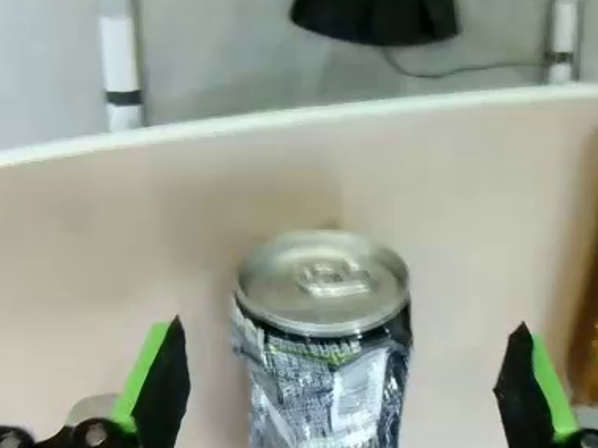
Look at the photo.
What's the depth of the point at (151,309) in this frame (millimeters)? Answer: About 184 mm.
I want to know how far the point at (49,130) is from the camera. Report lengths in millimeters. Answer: About 1009 mm.
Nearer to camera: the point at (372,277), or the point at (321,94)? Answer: The point at (372,277).
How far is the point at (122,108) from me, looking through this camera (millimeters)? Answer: About 1033 mm.
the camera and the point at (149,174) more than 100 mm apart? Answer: Yes.
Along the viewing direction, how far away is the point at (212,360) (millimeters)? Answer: About 199 mm.
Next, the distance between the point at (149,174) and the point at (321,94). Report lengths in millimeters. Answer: About 1021 mm.
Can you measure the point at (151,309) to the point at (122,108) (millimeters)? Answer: About 929 mm.
